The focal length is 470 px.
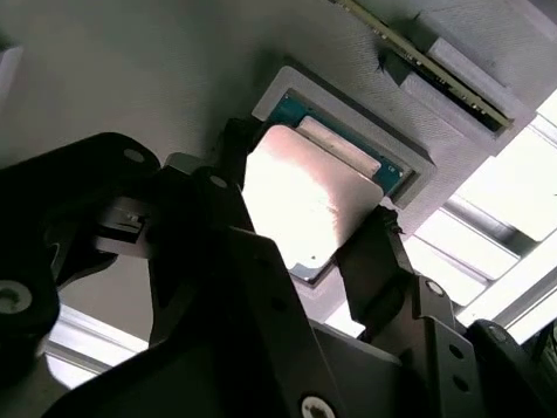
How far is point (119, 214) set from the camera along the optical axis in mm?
101

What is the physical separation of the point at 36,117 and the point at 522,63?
15.2 cm

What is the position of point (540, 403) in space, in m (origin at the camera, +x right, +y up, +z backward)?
(0.049, -0.036, -0.086)

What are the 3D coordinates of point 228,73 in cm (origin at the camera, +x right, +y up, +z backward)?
(-1.5, 4.1, -14.1)

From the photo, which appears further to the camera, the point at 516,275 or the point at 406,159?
the point at 516,275

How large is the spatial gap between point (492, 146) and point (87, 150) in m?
0.10

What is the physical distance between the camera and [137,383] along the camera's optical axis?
0.06m

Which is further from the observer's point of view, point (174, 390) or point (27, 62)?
point (27, 62)

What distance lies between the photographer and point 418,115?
0.15 metres

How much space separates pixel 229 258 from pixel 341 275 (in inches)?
3.50

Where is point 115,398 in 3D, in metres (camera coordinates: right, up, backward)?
(-0.021, -0.025, -0.060)

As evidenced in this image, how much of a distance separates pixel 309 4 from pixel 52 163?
8.2 centimetres

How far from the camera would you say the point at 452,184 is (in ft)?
0.52

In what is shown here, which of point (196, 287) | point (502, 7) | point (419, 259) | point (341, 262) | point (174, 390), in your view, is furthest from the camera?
point (419, 259)

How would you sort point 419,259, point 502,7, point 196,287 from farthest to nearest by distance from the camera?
point 419,259 > point 502,7 > point 196,287

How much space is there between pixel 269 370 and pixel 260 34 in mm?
102

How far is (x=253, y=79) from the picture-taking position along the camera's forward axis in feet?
0.47

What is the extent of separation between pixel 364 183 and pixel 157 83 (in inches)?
2.79

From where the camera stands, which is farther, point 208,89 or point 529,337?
point 529,337

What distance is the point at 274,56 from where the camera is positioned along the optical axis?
5.46 inches

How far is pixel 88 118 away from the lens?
15.0 centimetres

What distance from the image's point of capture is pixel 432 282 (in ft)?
0.39

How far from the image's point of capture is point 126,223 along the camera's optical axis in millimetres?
103
